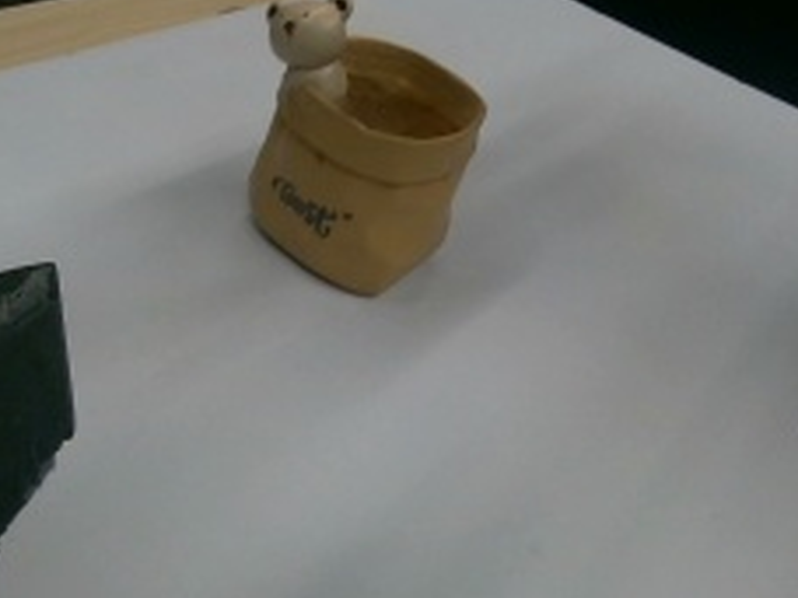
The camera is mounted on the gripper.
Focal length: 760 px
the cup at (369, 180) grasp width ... 74 mm.
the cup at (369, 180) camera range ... 272 mm.
